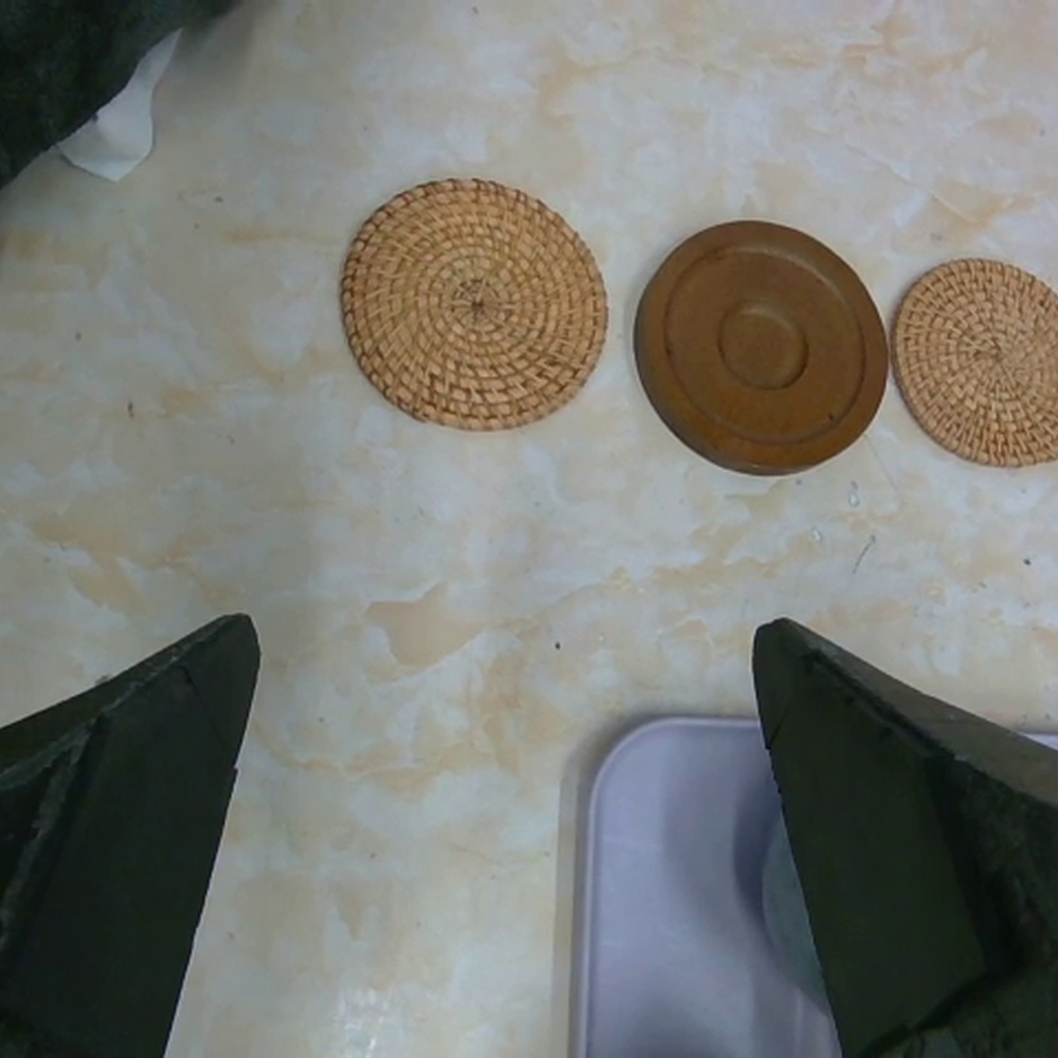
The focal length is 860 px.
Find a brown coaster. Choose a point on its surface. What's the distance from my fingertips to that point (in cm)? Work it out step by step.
Where the fingertips would meet: at (506, 641), depth ≈ 14.9 cm
Brown coaster: at (472, 287), depth ≈ 34.4 cm
Forward = object depth − fingertip depth = 34.4 − 14.9 = 19.5 cm
Right of the fingertips ≈ -1.2 cm
Down from the fingertips ≈ -11.6 cm
Total distance = √(forward² + right² + down²) = √(19.5² + (-1.2)² + (-11.6)²) = 22.7 cm
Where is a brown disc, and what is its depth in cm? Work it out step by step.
Pixel: (761, 336)
Edges: (702, 232), (817, 463)
Size in pixels = √((817 − 702)² + (463 − 232)²) = 258 px
Actual size ≈ 10.7 cm
Depth = focal length × actual size ÷ size in pixels = 860 × 10.7 ÷ 258 = 35.7 cm
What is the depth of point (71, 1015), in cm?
8.9
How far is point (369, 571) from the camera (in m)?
0.320
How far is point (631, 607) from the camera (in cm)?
33.5
